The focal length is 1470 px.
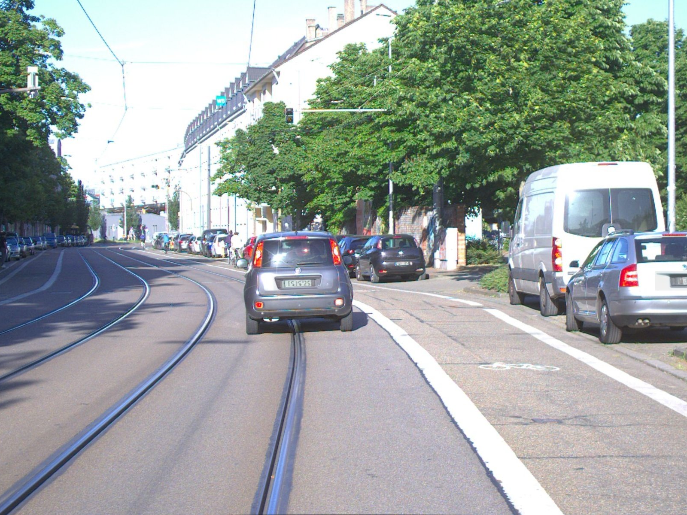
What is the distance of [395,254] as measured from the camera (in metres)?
44.7

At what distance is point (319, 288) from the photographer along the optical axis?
21.1 m

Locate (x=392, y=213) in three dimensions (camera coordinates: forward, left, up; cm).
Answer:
(6341, -209, 188)

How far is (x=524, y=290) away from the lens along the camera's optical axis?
29290 mm

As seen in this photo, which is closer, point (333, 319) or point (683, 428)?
point (683, 428)

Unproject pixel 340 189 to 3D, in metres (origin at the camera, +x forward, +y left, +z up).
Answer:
(75.16, 0.17, 3.46)

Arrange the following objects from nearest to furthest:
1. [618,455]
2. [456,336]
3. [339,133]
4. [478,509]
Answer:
[478,509], [618,455], [456,336], [339,133]

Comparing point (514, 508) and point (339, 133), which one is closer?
point (514, 508)

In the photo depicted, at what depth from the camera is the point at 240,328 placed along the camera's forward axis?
76.9 feet

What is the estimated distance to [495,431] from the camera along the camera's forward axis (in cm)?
1120

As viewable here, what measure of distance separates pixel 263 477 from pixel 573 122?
24103 mm

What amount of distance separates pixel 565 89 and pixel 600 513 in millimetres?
24899

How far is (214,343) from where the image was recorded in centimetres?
2030

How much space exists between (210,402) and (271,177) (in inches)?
2344

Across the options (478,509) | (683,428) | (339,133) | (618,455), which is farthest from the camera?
(339,133)

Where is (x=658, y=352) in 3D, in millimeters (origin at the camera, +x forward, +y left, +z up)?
(18159, -3890, -1165)

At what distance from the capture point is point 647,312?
60.8 ft

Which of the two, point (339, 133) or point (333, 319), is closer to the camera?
point (333, 319)

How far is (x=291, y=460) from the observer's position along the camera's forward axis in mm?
9953

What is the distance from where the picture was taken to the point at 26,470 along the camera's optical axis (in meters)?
9.53

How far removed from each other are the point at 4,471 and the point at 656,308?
428 inches

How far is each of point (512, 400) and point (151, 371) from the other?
4709mm

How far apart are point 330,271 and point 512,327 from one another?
3.20 metres
